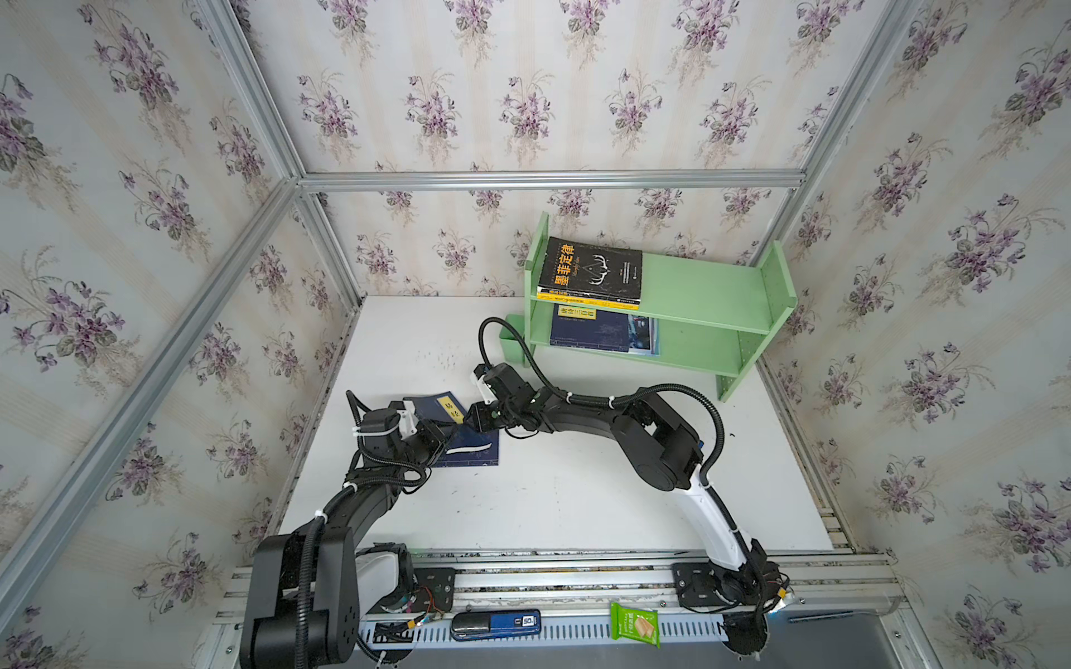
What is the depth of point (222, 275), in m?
0.716
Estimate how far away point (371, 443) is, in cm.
68.4
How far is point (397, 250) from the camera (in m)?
1.170
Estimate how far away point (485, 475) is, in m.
0.889
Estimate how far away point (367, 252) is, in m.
1.172
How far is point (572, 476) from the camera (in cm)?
88.9
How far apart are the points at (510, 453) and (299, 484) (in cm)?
45.5
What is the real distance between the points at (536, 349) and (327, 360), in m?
0.577
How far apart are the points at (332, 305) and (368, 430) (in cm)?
61.3
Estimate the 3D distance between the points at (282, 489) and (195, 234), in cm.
55.1
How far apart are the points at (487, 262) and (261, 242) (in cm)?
55.9
